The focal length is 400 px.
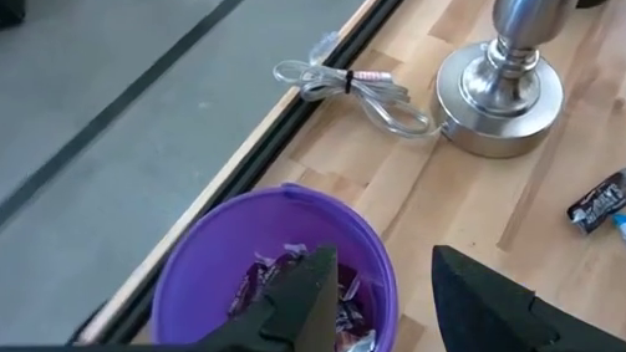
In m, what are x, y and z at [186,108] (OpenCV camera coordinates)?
(-0.472, -0.251, 1.568)

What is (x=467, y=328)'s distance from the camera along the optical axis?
0.078m

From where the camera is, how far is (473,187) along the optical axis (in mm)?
378

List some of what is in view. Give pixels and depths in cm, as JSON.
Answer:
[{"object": "purple basket", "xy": [215, 256], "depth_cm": 29.0}]

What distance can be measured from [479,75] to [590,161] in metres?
0.140

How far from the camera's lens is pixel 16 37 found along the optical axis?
1.866 metres

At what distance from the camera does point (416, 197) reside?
1.250 feet

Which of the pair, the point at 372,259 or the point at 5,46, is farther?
the point at 5,46

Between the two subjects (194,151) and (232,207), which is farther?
(194,151)

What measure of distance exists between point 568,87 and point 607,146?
0.079m

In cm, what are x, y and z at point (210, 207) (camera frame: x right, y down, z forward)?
(-9.5, 3.0, 39.0)

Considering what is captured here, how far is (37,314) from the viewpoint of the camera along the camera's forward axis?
49.80 inches

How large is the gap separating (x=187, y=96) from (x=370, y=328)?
148.5cm

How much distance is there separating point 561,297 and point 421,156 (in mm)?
180

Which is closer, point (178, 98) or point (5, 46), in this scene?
point (178, 98)

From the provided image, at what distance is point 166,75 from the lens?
5.472 feet

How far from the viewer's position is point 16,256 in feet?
4.495

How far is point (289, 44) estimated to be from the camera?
165.9 centimetres
